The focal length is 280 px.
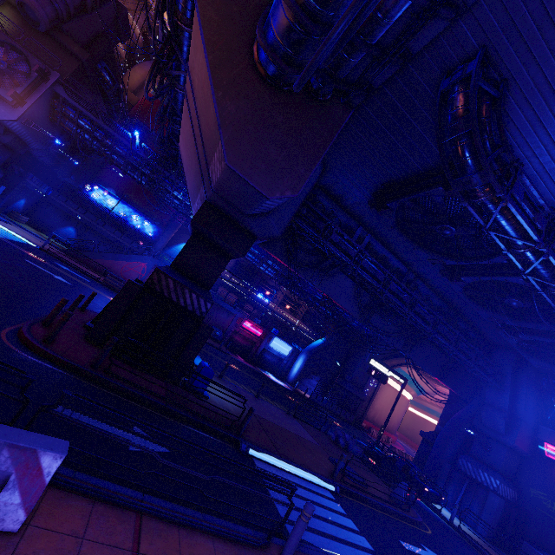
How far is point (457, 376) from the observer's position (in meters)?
24.8

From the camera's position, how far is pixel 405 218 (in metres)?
13.9

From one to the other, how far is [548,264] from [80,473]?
13.3 meters

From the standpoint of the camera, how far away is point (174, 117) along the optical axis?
20828mm

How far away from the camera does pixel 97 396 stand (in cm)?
764

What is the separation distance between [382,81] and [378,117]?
171 centimetres

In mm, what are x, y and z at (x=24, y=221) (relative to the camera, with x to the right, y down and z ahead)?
(-29065, -6431, 31906)

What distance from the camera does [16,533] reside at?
3.36m

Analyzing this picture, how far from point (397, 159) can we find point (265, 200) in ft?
20.9

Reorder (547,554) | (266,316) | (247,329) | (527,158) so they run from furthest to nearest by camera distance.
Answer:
(266,316) → (247,329) → (547,554) → (527,158)

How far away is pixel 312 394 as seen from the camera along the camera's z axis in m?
35.4

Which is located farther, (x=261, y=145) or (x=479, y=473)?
(x=479, y=473)

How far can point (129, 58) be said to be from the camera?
175ft

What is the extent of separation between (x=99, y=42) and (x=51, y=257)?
26.4 m

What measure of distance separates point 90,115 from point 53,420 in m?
29.2

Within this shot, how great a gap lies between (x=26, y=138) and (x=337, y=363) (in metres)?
43.1

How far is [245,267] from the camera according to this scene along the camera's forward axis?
44.6 metres

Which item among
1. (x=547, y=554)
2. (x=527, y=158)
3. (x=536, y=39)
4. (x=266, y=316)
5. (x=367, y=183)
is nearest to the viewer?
(x=536, y=39)

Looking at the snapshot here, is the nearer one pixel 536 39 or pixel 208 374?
pixel 536 39

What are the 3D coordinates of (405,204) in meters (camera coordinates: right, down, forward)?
(5.78, -3.31, 12.53)

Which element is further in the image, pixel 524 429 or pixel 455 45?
pixel 524 429

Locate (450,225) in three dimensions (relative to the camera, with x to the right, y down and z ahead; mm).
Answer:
(7384, -2202, 11844)

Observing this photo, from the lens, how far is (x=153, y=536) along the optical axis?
4395 millimetres
